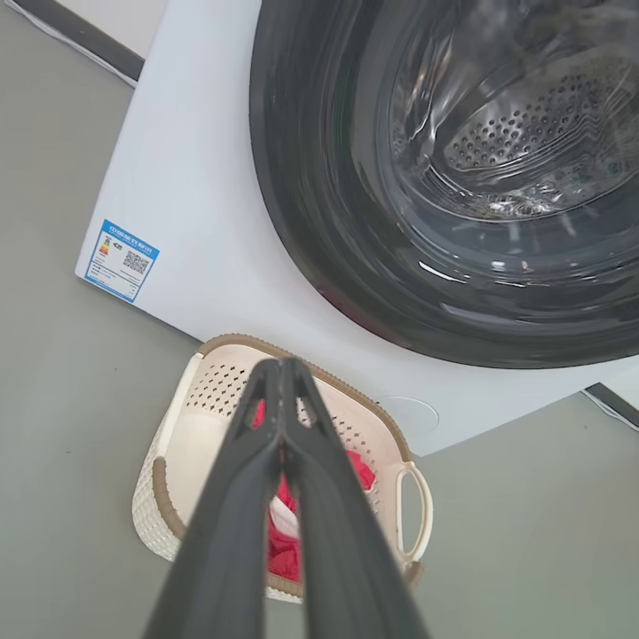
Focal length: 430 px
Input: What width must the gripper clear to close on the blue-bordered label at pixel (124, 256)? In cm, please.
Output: 7.5 centimeters
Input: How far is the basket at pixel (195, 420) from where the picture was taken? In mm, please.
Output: 573 millimeters
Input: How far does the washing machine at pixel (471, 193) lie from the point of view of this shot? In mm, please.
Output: 445 millimeters
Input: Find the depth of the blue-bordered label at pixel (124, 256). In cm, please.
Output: 54.6 centimeters
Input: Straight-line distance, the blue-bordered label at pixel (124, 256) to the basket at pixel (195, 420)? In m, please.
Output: 0.232 meters
